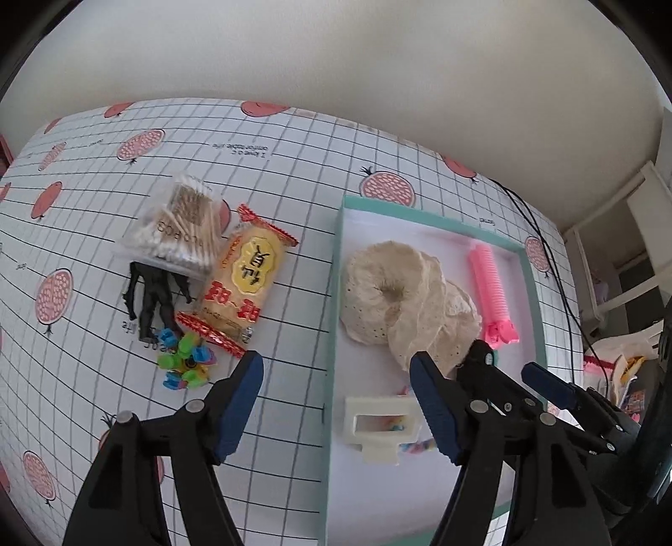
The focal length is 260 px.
<question>From where this photo was taken, how far away is the crinkly snack packet located at (245,284)? Use millimetres.</question>
<answer>166 millimetres</answer>
<question>Say the depth of the table located at (294,138). Use millimetres.</question>
<answer>266 millimetres</answer>
<question>How much more distant than the spot at pixel (441,367) is the spot at pixel (478,115)? Use millimetres.</question>
<answer>102 millimetres</answer>
